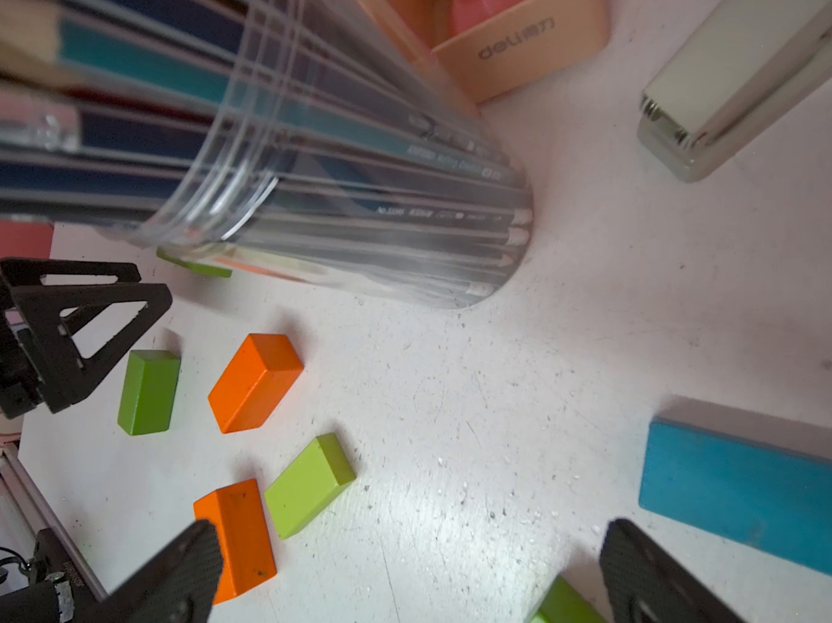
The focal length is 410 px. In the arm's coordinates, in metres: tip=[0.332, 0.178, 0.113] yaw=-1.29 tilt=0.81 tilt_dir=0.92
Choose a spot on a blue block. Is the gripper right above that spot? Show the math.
Blue block: pixel (765, 501)
Where the gripper would land: (540, 465)
Error right in the picture ~ 0.076 m
Error up in the picture ~ -0.001 m
Picture right, in the arm's axes = (cos(yaw), sin(yaw)) = (cos(-1.29), sin(-1.29)) = (0.277, -0.961)
Picture up, in the arm's axes = (-sin(yaw), cos(yaw)) = (0.961, 0.277)
Move = error right * picture right + error up * picture up = 0.076 * (0.277, -0.961) + (-0.001) * (0.961, 0.277) = (0.020, -0.073) m
New position = tip + move = (0.332, 0.178) + (0.020, -0.073) = (0.352, 0.105) m
Distance to move = sqrt(0.020**2 + (-0.073)**2) = 0.076 m
Lined up (within 0.02 m)? 0.076 >= 0.02, so no
